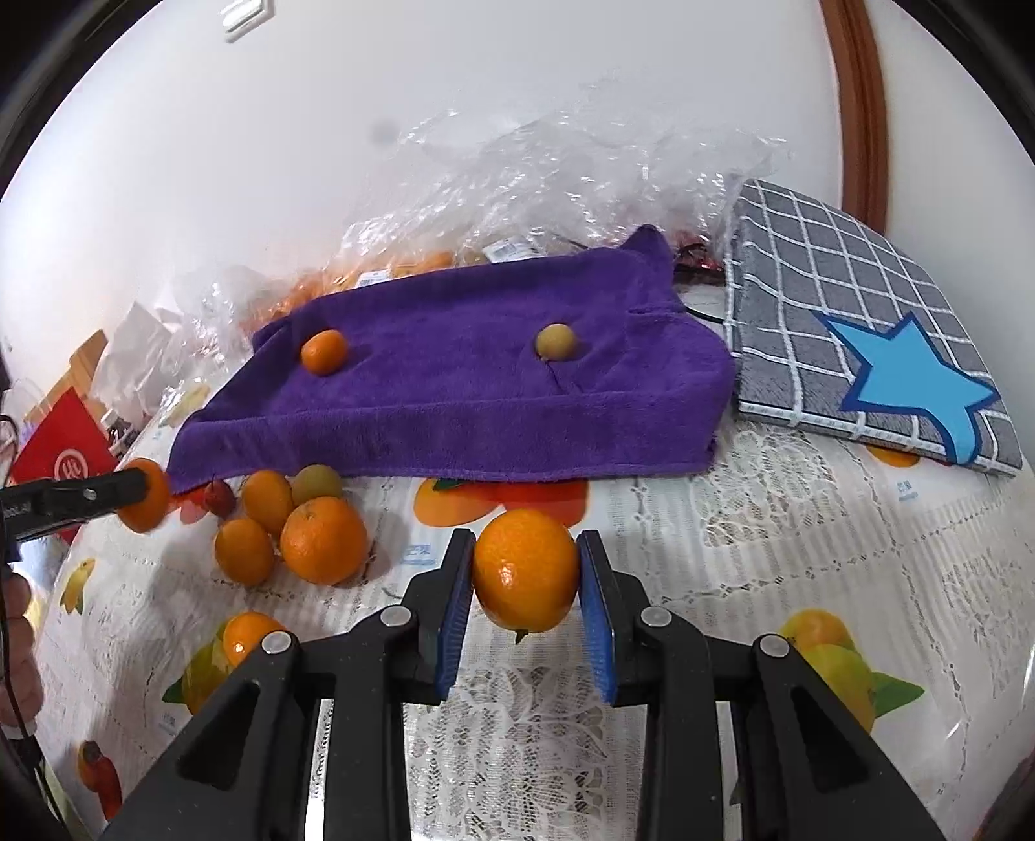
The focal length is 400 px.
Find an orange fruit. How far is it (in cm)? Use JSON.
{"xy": [325, 532], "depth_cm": 14.8}
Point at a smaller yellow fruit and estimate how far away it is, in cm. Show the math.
Position in the image: (555, 343)
Opposite edges: (535, 342), (577, 342)
Apparent span = 577 - 535 = 42 px
Actual span: about 2.6 cm
Depth = focal length * actual span / apparent span = 400 * 2.6 / 42 = 24.8 cm
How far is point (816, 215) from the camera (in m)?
0.271
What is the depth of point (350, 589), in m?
0.156
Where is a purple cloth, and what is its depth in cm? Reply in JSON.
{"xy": [444, 387], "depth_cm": 25.2}
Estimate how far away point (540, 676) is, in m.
0.120
